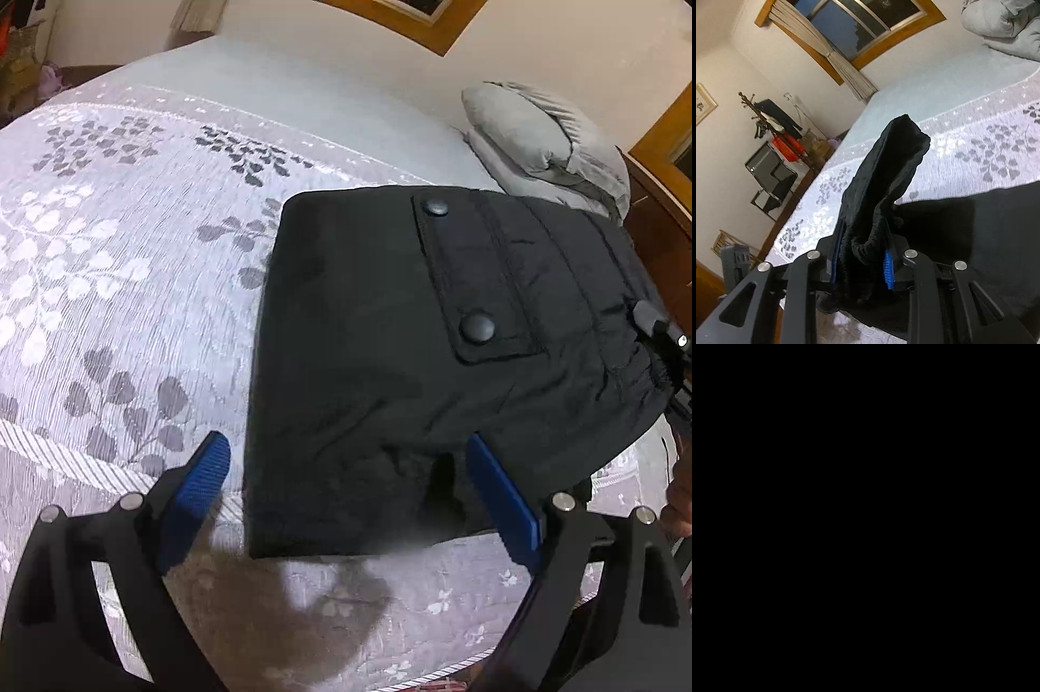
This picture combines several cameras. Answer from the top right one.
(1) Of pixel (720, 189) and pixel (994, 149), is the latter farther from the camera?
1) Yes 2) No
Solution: 2
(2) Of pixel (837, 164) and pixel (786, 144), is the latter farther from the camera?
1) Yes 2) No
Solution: 1
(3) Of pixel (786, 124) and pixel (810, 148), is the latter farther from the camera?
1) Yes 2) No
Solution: 1
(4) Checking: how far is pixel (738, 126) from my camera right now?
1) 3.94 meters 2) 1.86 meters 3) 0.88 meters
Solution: 2
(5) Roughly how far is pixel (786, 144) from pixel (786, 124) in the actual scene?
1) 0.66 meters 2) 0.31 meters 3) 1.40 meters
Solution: 2
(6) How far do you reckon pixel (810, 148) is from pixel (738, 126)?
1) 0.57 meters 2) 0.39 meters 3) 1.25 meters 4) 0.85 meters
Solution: 3
